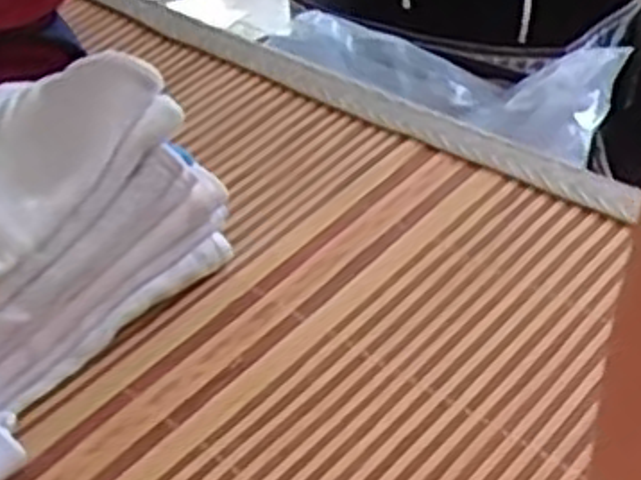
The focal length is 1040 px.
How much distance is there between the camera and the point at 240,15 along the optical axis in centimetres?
187.8

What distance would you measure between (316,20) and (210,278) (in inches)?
33.74

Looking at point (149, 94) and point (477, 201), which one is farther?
point (477, 201)

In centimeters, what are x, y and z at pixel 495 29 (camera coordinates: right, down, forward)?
(28.5, -34.2, 170.0)

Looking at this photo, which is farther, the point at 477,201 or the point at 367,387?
the point at 477,201

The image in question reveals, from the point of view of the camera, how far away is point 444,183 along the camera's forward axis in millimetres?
530

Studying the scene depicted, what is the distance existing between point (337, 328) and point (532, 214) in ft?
0.379

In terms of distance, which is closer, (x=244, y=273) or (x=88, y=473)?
(x=88, y=473)

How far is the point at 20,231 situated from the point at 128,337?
0.077 meters

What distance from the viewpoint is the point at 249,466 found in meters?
0.417

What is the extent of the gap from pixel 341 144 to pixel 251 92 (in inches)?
3.18

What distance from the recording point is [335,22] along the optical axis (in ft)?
4.227

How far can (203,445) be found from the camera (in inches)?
16.80

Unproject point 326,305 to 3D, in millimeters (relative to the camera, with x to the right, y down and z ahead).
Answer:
(3, 30, 479)

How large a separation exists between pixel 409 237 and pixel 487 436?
0.407 ft

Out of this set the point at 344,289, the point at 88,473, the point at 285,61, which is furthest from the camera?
the point at 285,61

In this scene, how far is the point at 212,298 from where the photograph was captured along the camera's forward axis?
49.3cm

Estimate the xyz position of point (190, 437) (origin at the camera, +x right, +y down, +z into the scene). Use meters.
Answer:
(-0.053, 0.082, 0.430)

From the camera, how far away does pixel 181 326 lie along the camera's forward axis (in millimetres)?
481

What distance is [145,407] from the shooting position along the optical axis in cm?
44.6

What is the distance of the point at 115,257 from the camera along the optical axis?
464mm

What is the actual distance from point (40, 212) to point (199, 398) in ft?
0.337

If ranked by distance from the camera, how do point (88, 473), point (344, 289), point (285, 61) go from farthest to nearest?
point (285, 61), point (344, 289), point (88, 473)
